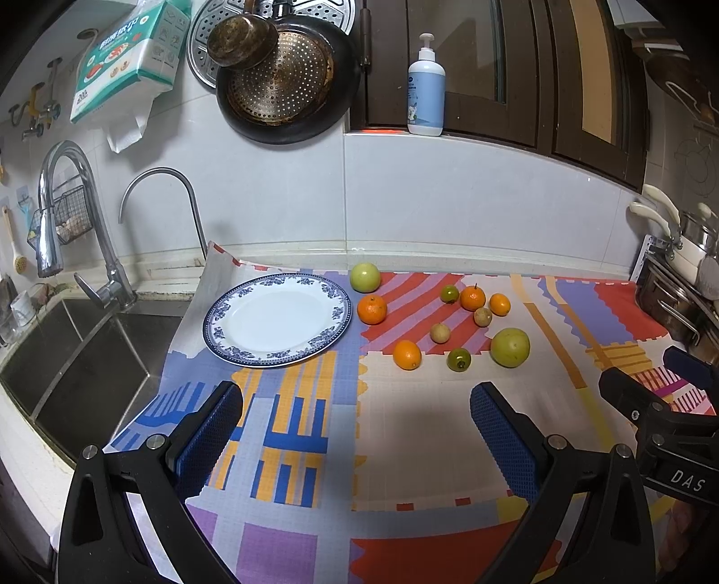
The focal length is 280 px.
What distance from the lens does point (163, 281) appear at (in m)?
0.500

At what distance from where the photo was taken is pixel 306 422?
25.2 centimetres

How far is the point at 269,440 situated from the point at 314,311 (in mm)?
204

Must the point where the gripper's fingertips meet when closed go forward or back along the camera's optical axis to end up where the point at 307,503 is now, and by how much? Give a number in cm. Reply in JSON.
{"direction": "forward", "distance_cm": 5.2}

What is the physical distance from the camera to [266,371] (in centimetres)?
30.5

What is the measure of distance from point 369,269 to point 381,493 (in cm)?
31.9

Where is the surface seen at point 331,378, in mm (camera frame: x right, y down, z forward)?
(-28, 81, 298)

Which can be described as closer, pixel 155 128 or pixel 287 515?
pixel 287 515

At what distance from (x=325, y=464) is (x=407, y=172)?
0.407 m

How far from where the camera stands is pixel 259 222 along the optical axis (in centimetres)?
45.3

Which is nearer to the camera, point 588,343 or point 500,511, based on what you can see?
point 500,511

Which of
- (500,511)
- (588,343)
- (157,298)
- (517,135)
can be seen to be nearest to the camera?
(500,511)

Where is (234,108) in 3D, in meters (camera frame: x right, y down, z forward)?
(-0.181, -0.293, 0.303)

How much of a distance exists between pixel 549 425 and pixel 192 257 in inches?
25.41

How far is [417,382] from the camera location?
0.292 m

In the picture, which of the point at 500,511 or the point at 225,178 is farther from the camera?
the point at 225,178

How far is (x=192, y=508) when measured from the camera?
0.532 ft

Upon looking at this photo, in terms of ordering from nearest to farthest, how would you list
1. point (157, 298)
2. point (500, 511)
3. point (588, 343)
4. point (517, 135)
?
1. point (500, 511)
2. point (588, 343)
3. point (517, 135)
4. point (157, 298)

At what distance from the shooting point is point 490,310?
0.397m

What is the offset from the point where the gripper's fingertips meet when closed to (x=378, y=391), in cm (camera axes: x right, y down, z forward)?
(2.3, 5.7, 15.2)

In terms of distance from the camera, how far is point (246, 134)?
348 millimetres

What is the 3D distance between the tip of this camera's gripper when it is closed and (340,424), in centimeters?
14.5

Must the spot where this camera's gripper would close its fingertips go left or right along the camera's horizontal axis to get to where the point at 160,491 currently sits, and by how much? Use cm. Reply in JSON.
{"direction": "left", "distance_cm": 4.6}

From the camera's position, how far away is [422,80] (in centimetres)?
30.7

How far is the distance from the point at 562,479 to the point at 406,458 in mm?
198

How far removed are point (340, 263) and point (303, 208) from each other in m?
0.116

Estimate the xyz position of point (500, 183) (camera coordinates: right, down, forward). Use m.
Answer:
(0.242, -0.204, 0.387)
